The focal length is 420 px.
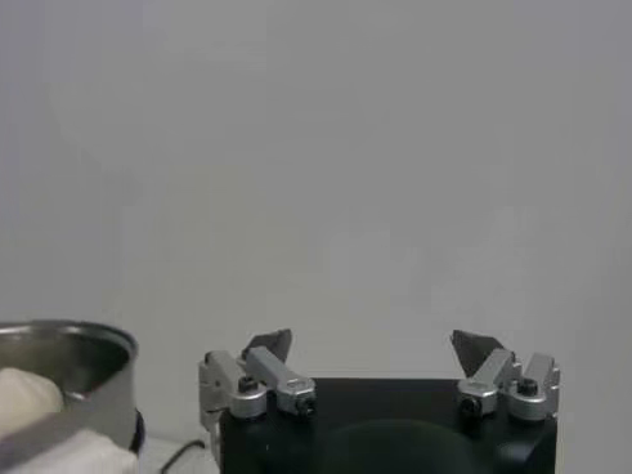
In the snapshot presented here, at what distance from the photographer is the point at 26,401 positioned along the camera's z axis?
364 millimetres

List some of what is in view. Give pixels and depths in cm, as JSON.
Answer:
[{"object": "baozi", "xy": [3, 393], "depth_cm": 36.3}]

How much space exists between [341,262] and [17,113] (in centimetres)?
57.5

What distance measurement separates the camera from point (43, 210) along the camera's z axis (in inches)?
27.18

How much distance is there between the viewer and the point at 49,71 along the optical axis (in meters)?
0.665

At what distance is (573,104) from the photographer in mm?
400

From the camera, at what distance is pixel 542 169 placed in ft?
1.362

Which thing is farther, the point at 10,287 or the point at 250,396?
the point at 10,287

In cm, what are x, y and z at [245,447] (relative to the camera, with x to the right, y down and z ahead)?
(-2.1, 6.4, 13.0)

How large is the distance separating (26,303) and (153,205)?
306 mm

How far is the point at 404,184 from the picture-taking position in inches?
18.51

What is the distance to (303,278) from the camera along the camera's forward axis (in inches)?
20.77

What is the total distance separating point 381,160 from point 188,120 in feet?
0.883

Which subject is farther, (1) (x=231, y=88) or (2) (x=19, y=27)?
(2) (x=19, y=27)

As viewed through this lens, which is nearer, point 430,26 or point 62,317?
point 430,26

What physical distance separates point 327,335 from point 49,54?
58.5 centimetres

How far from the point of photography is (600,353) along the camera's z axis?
41.0 centimetres

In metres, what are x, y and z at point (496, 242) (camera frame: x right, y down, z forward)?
(0.195, 0.006, 0.438)
